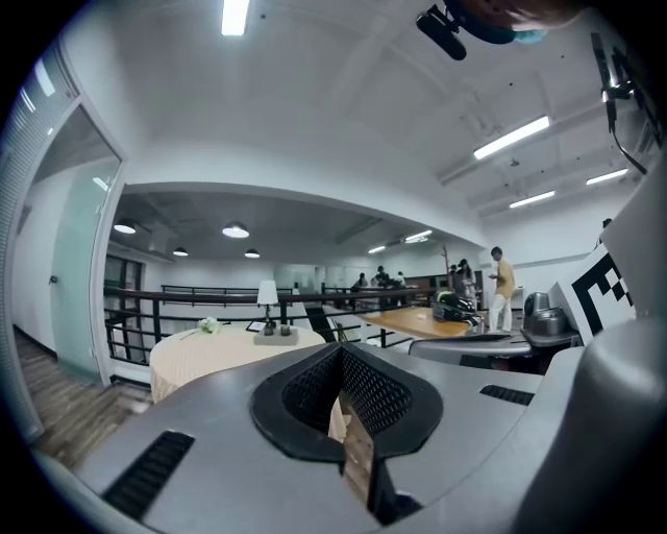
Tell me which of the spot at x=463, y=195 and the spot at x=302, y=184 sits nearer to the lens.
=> That would be the spot at x=302, y=184.
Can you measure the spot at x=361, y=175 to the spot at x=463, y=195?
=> Approximately 3.51 m.
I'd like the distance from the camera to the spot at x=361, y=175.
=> 2.10 m, roughly.
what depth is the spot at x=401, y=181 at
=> Somewhere near 2.49 m.
